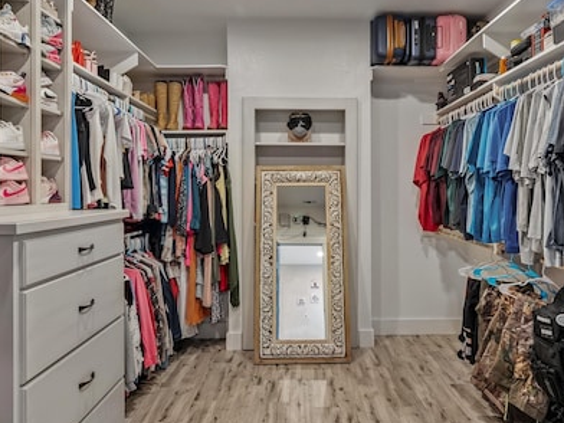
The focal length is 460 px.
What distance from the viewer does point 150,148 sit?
10.8ft

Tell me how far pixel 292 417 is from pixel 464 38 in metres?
2.97

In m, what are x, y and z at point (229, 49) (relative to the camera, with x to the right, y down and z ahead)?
(-0.42, -1.30, 3.64)

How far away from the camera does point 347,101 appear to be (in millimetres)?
3586

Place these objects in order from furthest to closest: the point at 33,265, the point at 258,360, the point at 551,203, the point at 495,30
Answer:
the point at 258,360
the point at 495,30
the point at 551,203
the point at 33,265

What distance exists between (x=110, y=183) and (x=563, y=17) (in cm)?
255

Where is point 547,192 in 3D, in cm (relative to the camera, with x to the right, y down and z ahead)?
(120, -9, 199)

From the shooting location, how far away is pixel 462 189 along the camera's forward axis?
304 centimetres

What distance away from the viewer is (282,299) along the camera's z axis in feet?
11.4

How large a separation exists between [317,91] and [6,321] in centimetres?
278

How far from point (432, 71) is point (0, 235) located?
3316mm

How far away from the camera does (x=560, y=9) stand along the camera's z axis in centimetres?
206

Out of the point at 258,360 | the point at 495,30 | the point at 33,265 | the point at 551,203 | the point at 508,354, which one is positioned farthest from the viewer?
the point at 258,360

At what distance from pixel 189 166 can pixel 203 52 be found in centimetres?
115

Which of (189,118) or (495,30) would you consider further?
(189,118)

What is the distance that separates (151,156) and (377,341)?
2324mm

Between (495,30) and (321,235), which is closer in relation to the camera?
(495,30)

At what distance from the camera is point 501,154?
241 centimetres

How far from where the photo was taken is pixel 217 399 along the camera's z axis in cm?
282

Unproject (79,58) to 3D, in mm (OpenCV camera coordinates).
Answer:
(-1173, -899, 2702)

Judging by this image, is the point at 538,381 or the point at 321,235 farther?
the point at 321,235

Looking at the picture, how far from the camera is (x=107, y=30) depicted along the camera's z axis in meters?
2.99

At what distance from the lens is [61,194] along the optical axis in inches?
96.0
